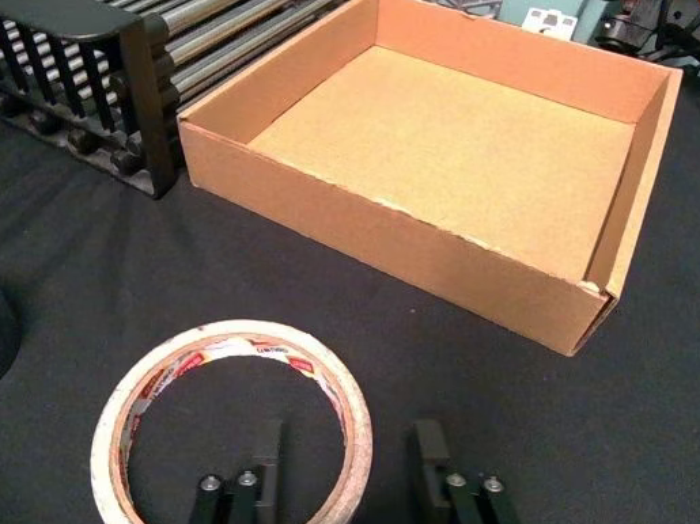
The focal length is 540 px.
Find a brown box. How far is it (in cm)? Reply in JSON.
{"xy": [476, 156], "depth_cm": 30.3}
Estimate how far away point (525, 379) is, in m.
0.208
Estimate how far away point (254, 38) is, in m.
0.291
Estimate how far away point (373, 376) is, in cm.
20.6
